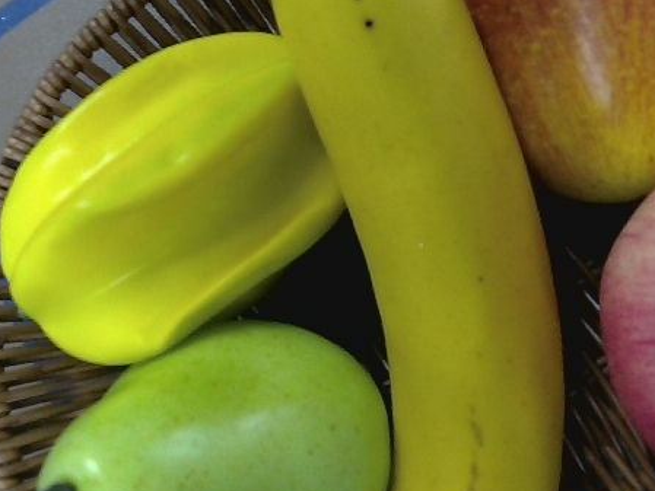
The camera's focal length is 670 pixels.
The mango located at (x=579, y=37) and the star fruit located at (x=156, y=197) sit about 3.9 in from each other.
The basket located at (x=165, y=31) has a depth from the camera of 7.9 in.
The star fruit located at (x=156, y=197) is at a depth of 5.9 in.
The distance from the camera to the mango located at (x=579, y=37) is 5.8 in.
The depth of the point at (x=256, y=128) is 6.0 in.
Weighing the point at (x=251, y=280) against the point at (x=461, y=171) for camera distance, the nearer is the point at (x=461, y=171).
